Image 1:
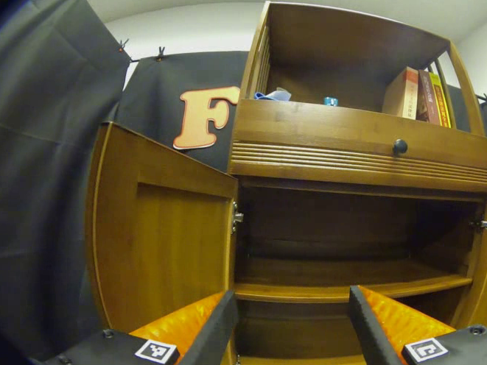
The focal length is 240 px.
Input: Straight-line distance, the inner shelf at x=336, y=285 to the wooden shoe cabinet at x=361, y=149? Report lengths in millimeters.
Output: 329
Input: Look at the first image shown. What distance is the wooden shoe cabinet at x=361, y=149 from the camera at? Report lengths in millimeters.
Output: 362
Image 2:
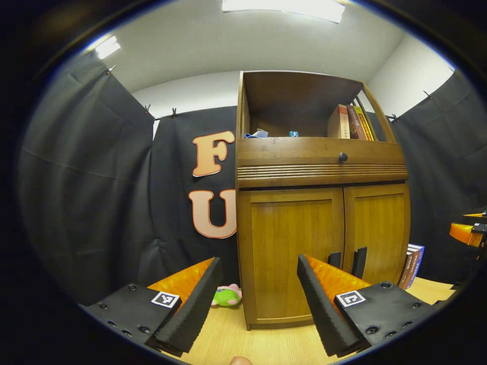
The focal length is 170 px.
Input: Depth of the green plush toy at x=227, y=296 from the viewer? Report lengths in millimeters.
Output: 575
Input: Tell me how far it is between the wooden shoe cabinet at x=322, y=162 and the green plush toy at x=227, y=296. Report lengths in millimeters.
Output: 741
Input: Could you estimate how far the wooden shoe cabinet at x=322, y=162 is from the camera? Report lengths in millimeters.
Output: 398
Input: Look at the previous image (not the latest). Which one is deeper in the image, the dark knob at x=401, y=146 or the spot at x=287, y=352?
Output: spot at x=287, y=352
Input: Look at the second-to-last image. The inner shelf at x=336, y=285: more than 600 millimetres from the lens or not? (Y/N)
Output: N
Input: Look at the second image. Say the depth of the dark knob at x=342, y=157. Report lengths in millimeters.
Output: 379
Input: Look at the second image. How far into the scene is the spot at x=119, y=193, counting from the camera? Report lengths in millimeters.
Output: 660
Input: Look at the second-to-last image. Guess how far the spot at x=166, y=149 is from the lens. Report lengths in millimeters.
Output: 188
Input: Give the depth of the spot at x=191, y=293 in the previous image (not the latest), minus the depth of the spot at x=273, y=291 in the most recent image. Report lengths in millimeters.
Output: -113
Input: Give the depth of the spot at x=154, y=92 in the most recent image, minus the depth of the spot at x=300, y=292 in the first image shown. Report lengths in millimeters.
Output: 1320
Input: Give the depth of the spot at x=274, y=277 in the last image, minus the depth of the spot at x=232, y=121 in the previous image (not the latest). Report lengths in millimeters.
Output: -590
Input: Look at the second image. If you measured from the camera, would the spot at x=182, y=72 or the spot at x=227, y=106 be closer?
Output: spot at x=227, y=106
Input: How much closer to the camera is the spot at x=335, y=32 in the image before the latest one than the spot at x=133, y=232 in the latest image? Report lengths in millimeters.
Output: 109
